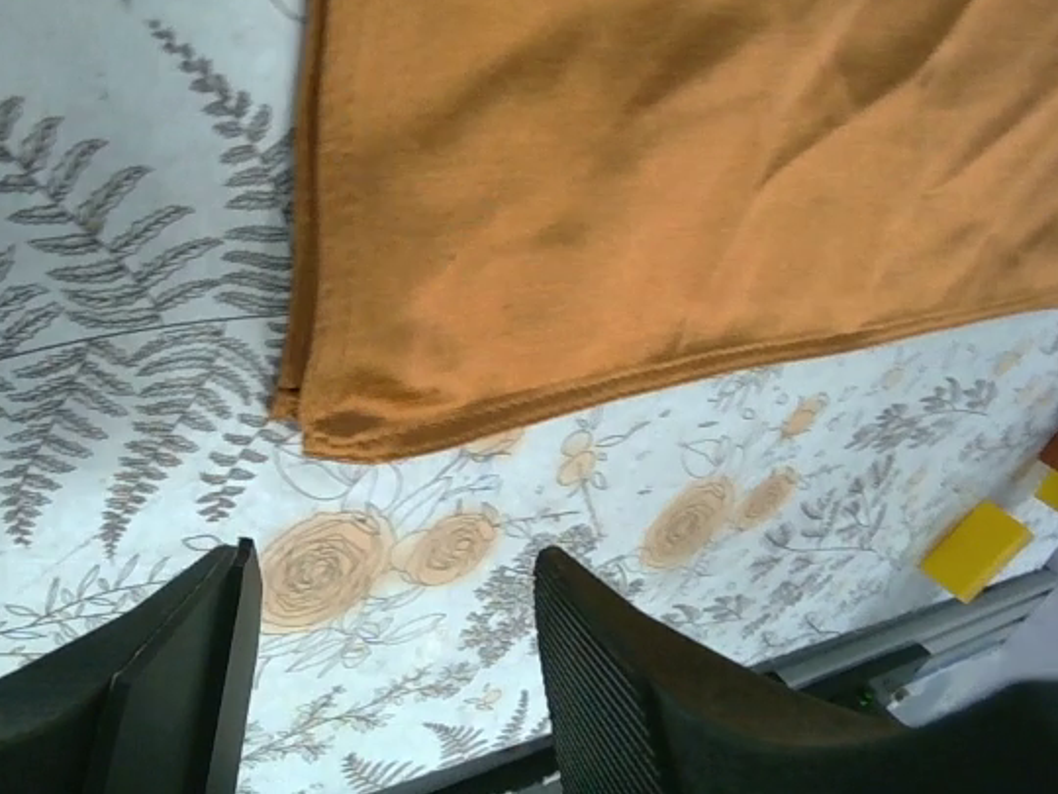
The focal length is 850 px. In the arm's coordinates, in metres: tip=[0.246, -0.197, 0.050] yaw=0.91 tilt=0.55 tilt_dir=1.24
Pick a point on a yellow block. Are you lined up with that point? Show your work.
Yellow block: at (978, 545)
Going straight down, the gripper lands at: (297, 429)
Offset right in the image ~ 0.373 m
Offset up in the image ~ -0.221 m
Image right, in the arm's axes = (cos(yaw), sin(yaw)) = (cos(0.91), sin(0.91)) = (0.614, 0.790)
Image up, in the arm's axes = (-sin(yaw), cos(yaw)) = (-0.790, 0.614)
Move = offset right * image right + offset up * image up = 0.373 * (0.614, 0.790) + (-0.221) * (-0.790, 0.614) = (0.404, 0.159) m
Target = tip + move = (0.246, -0.197) + (0.404, 0.159) = (0.650, -0.038) m
Distance to move = sqrt(0.404**2 + 0.159**2) = 0.434 m
Lined up (within 0.02 m)? 0.434 >= 0.02, so no
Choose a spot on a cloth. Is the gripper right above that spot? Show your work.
Cloth: at (667, 173)
Going straight down, the gripper lands at: (297, 429)
Offset right in the image ~ 0.094 m
Offset up in the image ~ 0.036 m
Image right, in the arm's axes = (cos(yaw), sin(yaw)) = (cos(0.91), sin(0.91)) = (0.614, 0.790)
Image up, in the arm's axes = (-sin(yaw), cos(yaw)) = (-0.790, 0.614)
Move = offset right * image right + offset up * image up = 0.094 * (0.614, 0.790) + 0.036 * (-0.790, 0.614) = (0.029, 0.096) m
Target = tip + move = (0.246, -0.197) + (0.029, 0.096) = (0.275, -0.101) m
Distance to move = sqrt(0.029**2 + 0.096**2) = 0.100 m
Lined up (within 0.02 m)? 0.100 >= 0.02, so no
